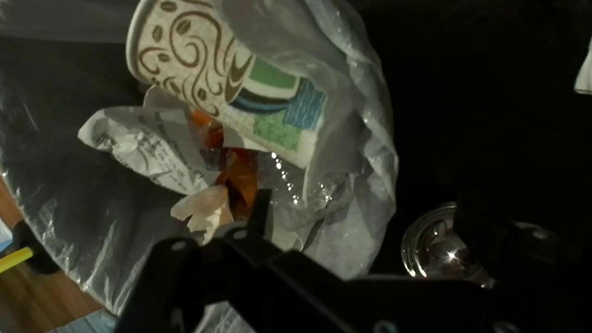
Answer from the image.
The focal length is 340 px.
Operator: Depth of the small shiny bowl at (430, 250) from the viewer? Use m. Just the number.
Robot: 0.416
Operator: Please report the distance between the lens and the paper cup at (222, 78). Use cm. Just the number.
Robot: 17.5
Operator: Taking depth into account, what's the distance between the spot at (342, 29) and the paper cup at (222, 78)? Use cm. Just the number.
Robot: 6.7
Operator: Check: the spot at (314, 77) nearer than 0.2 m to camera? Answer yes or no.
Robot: yes
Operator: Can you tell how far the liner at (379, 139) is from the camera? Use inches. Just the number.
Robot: 6.3
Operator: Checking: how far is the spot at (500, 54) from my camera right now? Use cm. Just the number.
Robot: 36.6
